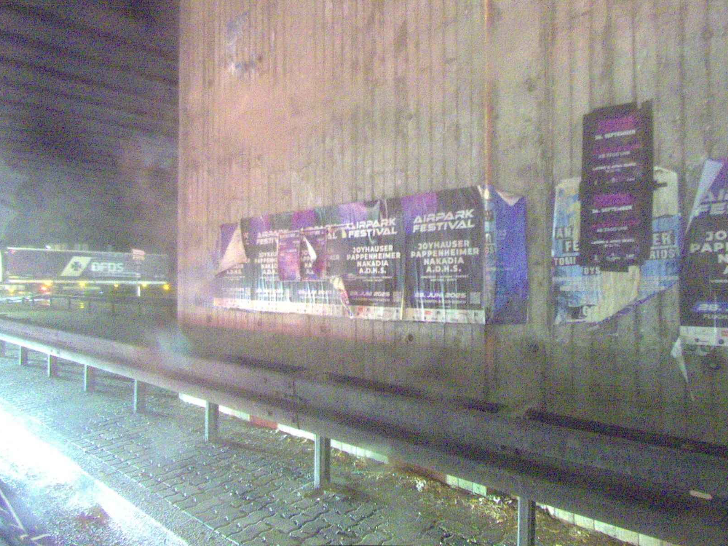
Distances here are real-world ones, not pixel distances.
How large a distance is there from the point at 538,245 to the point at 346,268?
143cm

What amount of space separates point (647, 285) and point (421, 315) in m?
1.30

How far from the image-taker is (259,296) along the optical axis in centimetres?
410

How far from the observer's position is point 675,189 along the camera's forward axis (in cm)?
218

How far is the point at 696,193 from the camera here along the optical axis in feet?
6.92

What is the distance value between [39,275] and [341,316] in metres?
49.1

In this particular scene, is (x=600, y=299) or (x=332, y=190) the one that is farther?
(x=332, y=190)

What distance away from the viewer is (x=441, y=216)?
2.95 metres

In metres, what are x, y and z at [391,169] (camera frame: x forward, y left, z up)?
(3.23, -0.19, 0.72)

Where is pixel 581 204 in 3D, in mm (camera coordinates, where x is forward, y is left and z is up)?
(2443, -1169, 356)

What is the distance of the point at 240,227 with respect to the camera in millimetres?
4262

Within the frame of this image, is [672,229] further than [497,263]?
No

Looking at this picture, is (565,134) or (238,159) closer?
(565,134)

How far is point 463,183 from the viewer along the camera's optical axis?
2.85m

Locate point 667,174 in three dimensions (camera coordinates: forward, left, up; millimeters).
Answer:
(2157, -1439, 457)

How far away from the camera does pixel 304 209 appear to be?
3771mm

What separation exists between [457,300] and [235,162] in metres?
2.69

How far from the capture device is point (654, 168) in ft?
7.21

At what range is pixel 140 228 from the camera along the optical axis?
32641 mm

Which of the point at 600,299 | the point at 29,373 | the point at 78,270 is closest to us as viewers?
the point at 600,299

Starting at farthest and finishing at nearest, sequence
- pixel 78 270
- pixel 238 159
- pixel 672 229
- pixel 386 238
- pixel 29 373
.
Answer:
pixel 78 270
pixel 29 373
pixel 238 159
pixel 386 238
pixel 672 229

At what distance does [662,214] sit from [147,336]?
10.8 metres

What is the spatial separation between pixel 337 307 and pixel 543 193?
1.70 m
